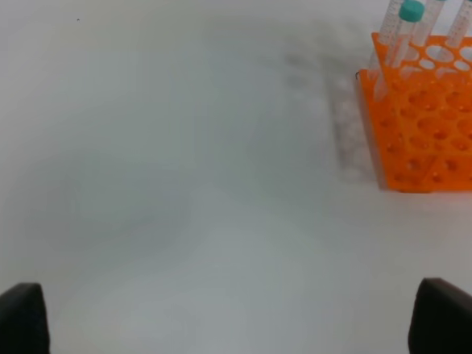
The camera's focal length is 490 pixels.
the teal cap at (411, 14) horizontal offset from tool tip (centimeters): 18.0 right
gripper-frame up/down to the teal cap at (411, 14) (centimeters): 5.0 up
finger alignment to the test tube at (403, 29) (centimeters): 17.6 right / 3.6 up
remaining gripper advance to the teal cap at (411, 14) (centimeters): 38.8
